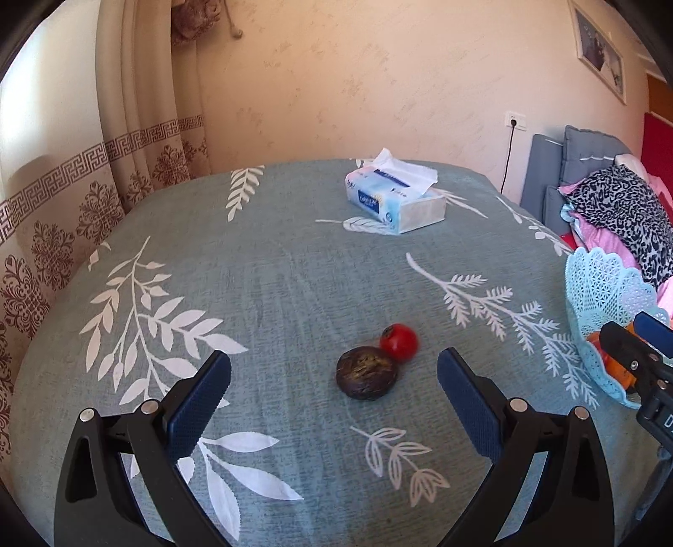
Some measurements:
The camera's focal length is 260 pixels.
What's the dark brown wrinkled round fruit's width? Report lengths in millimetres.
38
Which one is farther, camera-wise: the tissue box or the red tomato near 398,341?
tissue box
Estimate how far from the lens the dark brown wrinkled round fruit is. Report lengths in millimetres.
159
